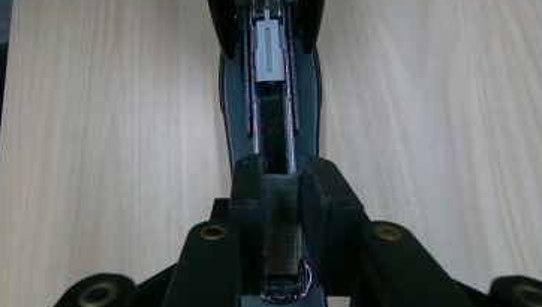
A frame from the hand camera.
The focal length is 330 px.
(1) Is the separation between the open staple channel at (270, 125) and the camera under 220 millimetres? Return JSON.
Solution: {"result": true}
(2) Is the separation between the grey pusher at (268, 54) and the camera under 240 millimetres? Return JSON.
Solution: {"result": true}
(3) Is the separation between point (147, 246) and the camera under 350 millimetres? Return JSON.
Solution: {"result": true}
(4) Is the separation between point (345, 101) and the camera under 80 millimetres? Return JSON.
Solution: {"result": false}
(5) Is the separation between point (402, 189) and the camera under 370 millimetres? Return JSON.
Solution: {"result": true}
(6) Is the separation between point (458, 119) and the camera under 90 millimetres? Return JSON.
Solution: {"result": false}
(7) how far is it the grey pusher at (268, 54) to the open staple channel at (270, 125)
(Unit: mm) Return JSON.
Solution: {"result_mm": 33}
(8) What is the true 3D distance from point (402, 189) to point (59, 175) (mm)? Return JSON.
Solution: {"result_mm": 185}
